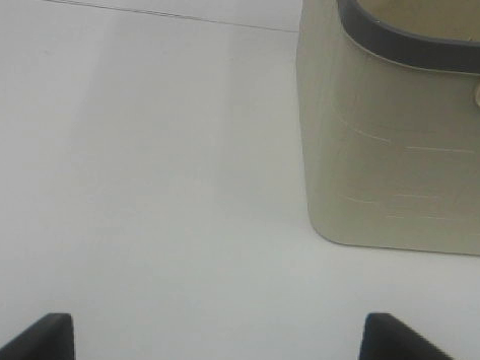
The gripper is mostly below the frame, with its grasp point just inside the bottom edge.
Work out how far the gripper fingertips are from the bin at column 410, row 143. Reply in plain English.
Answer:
Around 277 millimetres to the bin at column 410, row 143.
